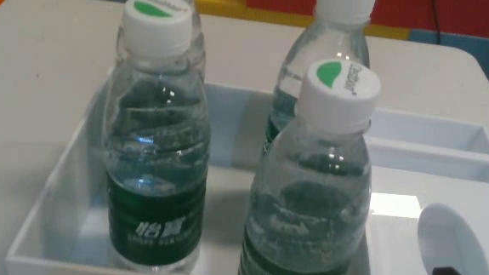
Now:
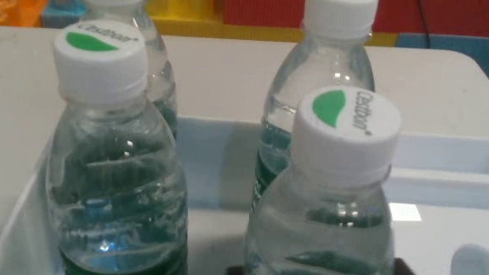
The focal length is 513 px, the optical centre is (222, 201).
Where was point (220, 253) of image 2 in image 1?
[230, 203]
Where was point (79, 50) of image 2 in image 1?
[143, 14]
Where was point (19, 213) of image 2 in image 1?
[71, 148]
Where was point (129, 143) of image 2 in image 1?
[172, 93]
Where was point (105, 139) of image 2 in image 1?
[153, 87]
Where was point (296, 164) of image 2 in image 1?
[300, 115]
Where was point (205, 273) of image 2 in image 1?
[216, 218]
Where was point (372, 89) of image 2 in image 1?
[366, 65]
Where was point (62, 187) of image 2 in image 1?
[116, 122]
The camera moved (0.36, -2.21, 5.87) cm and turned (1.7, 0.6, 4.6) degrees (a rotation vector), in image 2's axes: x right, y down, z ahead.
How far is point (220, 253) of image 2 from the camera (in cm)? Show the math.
Match in image 1: (230, 203)
Lens distortion: small
Without the rotation = (230, 203) rotated by (-1.7, -0.6, -4.6) degrees = (225, 218)
Parallax in y = 218 - 253 = -35 px
Pixels from centre = 218 - 201 = 17 px
Depth = (focal length · move down - pixels from centre · move ahead) / parallax = (513 · (-2.21) - 17 · 5.87) / (-35) = (-1133.73 - 99.79) / (-35) = -1233.52 / (-35) = 35.2 cm
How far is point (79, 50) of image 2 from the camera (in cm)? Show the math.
Match in image 1: (143, 14)
Lens distortion: small
Without the rotation = (143, 14) rotated by (-1.7, -0.6, -4.6) degrees = (124, 38)
Parallax in x = 124 - 79 = 45 px
Pixels from centre = 124 - 222 = -98 px
Depth = (focal length · move right - pixels from centre · move ahead) / parallax = (513 · 0.36 - (-98) · 5.87) / 45 = (184.68 - (-575.26)) / 45 = 759.94 / 45 = 16.9 cm
